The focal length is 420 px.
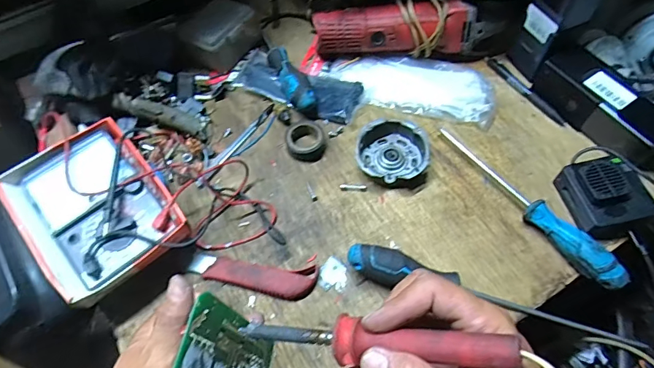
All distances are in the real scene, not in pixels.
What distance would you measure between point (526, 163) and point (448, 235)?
0.454 ft

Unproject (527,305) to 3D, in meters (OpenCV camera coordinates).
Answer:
(0.203, 0.123, 0.429)

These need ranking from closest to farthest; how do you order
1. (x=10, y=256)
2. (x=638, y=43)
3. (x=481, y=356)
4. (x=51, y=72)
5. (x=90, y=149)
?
(x=481, y=356) → (x=10, y=256) → (x=90, y=149) → (x=51, y=72) → (x=638, y=43)

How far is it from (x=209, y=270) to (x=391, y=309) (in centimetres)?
26.0

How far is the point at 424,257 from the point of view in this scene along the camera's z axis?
1.511 ft

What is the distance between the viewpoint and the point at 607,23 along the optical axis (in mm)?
688

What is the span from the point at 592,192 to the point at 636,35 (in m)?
0.40

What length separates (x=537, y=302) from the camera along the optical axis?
0.43m

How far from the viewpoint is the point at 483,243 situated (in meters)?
0.47

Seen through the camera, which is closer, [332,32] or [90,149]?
[90,149]

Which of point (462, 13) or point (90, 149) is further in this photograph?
point (462, 13)

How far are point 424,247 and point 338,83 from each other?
0.25 meters

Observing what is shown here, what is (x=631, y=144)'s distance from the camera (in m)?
0.47

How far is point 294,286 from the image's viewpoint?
1.433 feet

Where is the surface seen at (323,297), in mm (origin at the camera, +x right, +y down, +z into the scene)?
(-4, 119, 447)

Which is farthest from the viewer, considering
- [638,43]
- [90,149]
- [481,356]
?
[638,43]

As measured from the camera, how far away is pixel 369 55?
23.51 inches

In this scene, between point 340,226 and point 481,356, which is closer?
point 481,356

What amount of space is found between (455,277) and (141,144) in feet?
1.34

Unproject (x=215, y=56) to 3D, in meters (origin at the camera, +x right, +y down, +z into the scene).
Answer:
(-0.153, -0.173, 0.579)

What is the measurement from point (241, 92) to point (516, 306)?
42.8cm

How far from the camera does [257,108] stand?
1.879ft

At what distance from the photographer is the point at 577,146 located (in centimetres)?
50.7
